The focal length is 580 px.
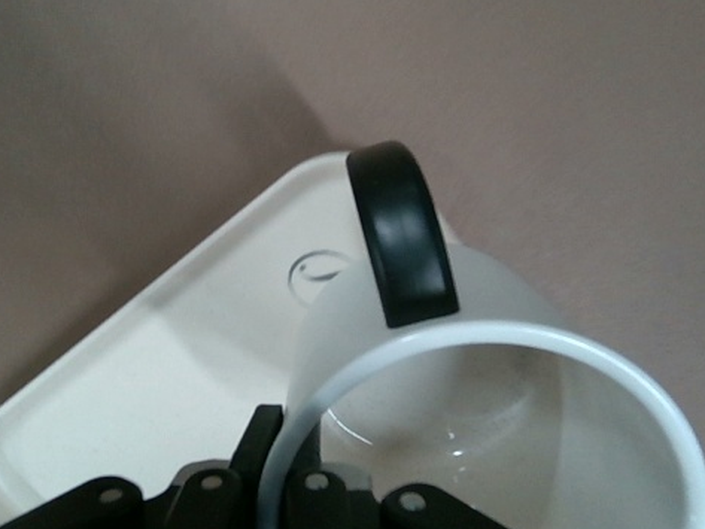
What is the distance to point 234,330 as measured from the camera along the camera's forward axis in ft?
0.730

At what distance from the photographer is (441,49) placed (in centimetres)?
21.2

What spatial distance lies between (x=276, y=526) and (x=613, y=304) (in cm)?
17.6

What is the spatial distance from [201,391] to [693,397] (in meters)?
0.206

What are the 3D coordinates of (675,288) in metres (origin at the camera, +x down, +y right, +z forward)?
(0.010, 0.132, 0.242)

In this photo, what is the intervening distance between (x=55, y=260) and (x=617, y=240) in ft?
0.724

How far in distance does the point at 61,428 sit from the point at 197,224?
0.325 feet

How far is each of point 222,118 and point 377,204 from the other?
118mm

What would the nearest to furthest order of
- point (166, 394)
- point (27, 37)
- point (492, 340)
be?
point (492, 340), point (27, 37), point (166, 394)

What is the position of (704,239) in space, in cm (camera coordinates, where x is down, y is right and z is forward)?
(-1.0, 14.1, 23.9)

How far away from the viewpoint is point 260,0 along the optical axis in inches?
7.96

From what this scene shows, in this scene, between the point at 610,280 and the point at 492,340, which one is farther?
the point at 610,280

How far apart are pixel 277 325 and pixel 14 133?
122 millimetres

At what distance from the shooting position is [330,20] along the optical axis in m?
0.206

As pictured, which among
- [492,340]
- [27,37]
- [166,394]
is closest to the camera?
[492,340]

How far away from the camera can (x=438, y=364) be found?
0.650 ft

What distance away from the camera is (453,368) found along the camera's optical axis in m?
0.198

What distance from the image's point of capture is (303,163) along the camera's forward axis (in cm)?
21.6

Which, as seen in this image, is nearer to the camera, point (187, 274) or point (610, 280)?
point (187, 274)

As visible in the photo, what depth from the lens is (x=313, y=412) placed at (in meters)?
0.119

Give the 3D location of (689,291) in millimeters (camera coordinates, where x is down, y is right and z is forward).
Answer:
(11, 137, 243)

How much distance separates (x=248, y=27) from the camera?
0.669ft

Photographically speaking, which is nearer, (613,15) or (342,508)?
(342,508)
